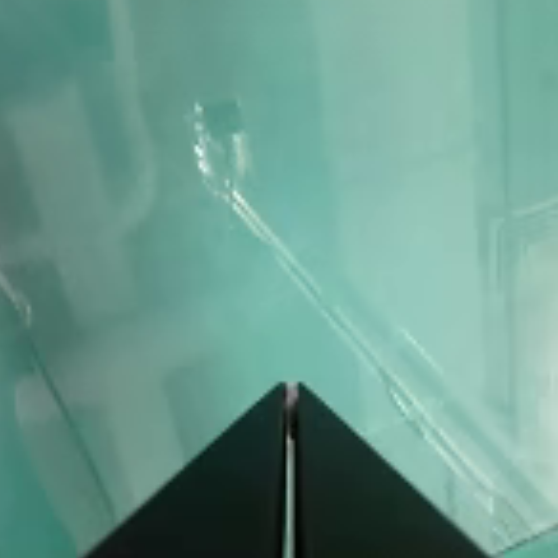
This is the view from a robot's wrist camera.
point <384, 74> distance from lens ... 0.283 m
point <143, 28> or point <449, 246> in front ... Point <143, 28>
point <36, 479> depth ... 0.312 m
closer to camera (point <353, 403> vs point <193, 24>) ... Point <193, 24>
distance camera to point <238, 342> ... 0.312 m
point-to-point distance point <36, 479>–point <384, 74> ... 0.176 m
